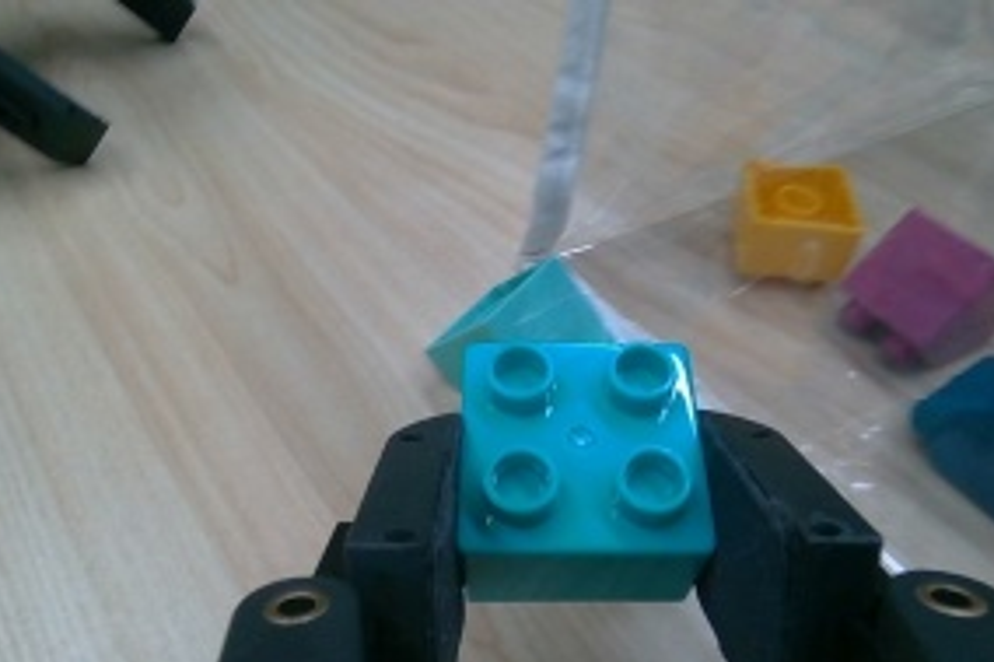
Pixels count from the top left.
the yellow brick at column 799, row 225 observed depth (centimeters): 21.7
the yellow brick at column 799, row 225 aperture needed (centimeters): 3.5
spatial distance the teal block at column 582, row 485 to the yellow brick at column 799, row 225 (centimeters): 15.5
